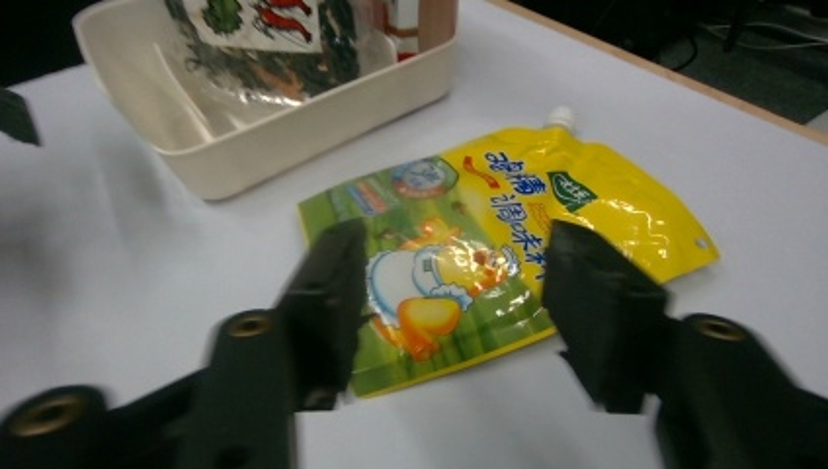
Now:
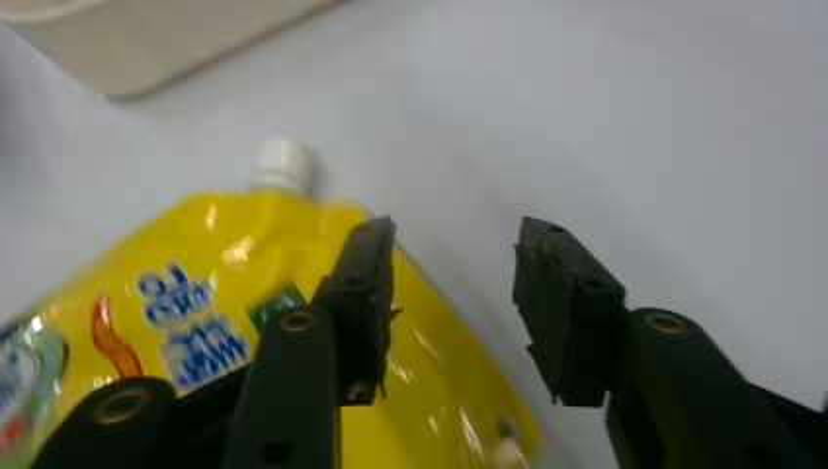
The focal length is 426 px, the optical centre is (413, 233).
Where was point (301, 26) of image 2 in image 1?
[331, 145]
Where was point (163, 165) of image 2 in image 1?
[237, 233]
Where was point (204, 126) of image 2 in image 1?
[265, 208]
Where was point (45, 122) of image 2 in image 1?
[161, 210]
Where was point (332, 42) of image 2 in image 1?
[352, 154]
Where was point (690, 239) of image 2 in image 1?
hidden
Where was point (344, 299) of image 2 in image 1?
on the gripper
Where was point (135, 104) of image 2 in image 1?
[220, 197]
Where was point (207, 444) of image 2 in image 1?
on the gripper
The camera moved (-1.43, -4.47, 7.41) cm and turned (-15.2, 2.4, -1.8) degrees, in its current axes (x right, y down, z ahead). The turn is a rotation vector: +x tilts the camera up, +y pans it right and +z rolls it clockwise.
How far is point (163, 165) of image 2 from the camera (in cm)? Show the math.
Match in image 1: (237, 233)
Lens distortion: small
Corrected for the turn = (237, 233) rotated by (15.2, -2.4, 1.8) degrees = (210, 110)
Parallax in y = 110 - 165 = -55 px
Pixels from centre = 110 - 233 = -123 px
Depth = (focal length · move down - pixels from centre · move ahead) / parallax = (426 · (-4.47) - (-123) · 7.41) / (-55) = (-1904.22 - (-911.43)) / (-55) = -992.79 / (-55) = 18.1 cm
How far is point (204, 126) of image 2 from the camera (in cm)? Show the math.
Match in image 1: (265, 208)
Lens distortion: small
Corrected for the turn = (265, 208) rotated by (15.2, -2.4, 1.8) degrees = (239, 83)
Parallax in y = 83 - 126 = -43 px
Pixels from centre = 83 - 233 = -150 px
Depth = (focal length · move down - pixels from centre · move ahead) / parallax = (426 · (-4.47) - (-150) · 7.41) / (-43) = (-1904.22 - (-1111.5)) / (-43) = -792.72 / (-43) = 18.4 cm
